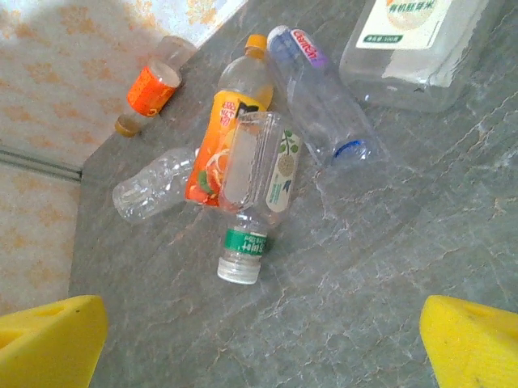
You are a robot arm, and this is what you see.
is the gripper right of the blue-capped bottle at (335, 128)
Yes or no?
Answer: No
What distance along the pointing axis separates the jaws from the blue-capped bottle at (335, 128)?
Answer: About 17.4 centimetres
